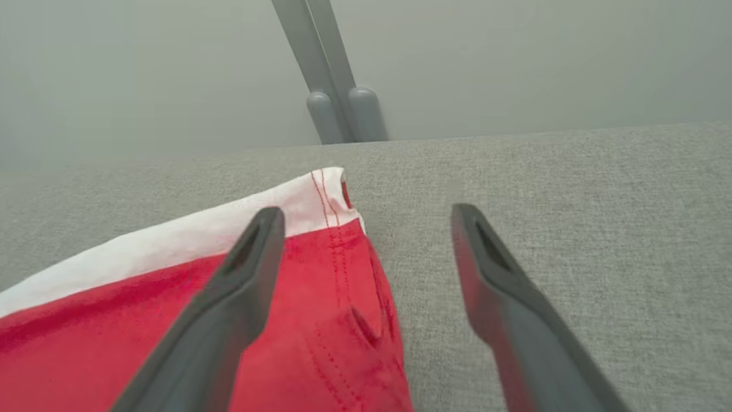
| the hem @ (339, 238) distance to camera | 22.2 centimetres |
| the point at (294, 406) z distance from camera | 15.4 centimetres |
| depth to the point at (443, 344) | 19.2 centimetres |
| the point at (684, 270) observed depth | 19.2 centimetres |
| range to the point at (113, 339) | 20.3 centimetres |
| distance from camera to the point at (463, 339) | 19.2 centimetres |
| closer one (the point at (450, 318), the point at (440, 86)) | the point at (450, 318) |
| point-to-point distance the point at (113, 339)–the hem @ (339, 238) | 12.2 centimetres |
